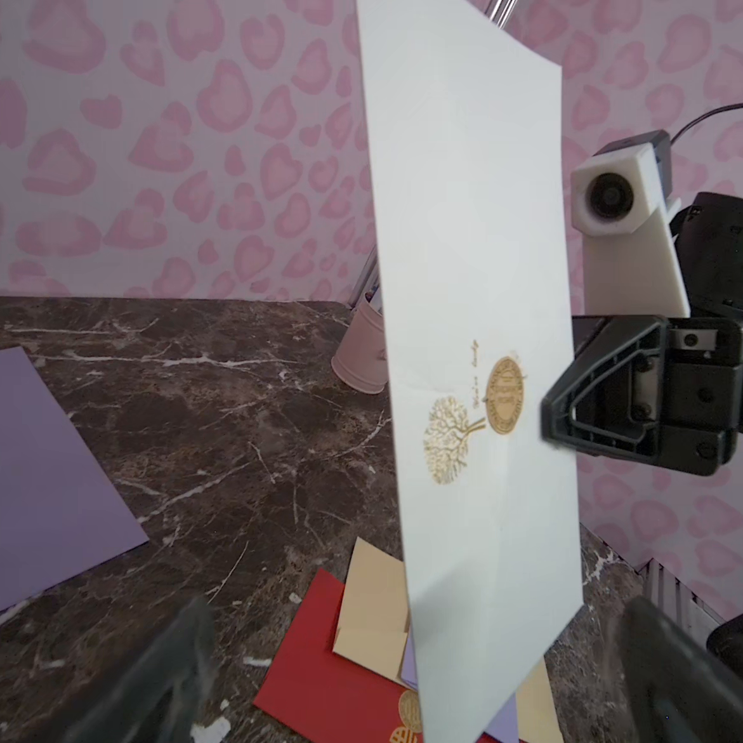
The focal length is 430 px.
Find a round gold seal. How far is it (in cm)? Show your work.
Position in the image: (506, 383)
Edge pixels: (502, 434), (507, 357)
Span in pixels = √((507 − 502)² + (434 − 357)²) = 77 px
Real span ≈ 2.5 cm
Distance = focal length × real span / span in pixels = 430 × 2.5 / 77 = 14.0 cm
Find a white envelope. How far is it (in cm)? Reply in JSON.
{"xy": [463, 95], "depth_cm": 12.3}
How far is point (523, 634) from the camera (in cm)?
16.8
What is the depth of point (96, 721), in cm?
6.1
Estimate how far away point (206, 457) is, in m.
0.406
